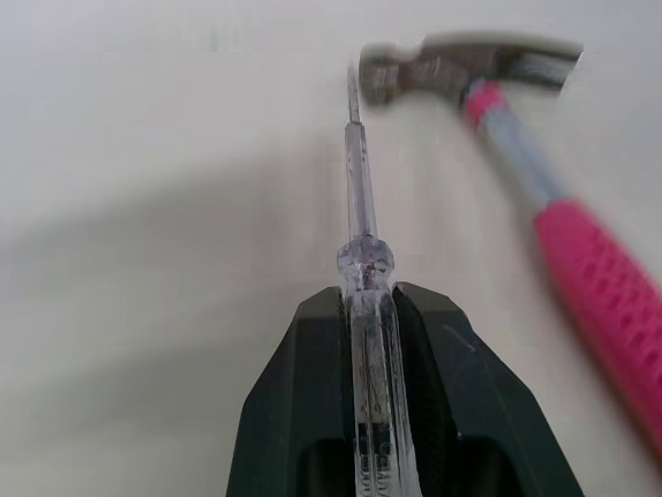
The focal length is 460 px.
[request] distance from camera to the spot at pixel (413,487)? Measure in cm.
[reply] Roughly 7.3 cm
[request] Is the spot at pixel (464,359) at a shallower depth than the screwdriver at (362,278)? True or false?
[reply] True
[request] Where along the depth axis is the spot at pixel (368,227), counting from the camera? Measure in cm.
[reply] Roughly 11.1 cm
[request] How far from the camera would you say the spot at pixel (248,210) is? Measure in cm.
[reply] Roughly 13.3 cm
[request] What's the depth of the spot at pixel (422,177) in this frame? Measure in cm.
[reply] Roughly 13.9 cm
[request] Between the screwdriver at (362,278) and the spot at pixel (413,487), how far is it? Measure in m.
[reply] Roughly 0.040 m
